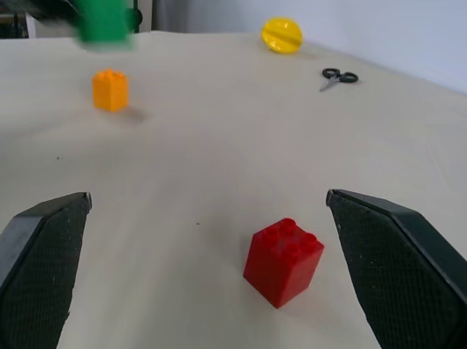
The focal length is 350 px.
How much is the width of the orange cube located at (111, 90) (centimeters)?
Around 4.1 centimeters, I'd say.
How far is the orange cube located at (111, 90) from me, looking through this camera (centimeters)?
About 39.9 centimeters from the camera.
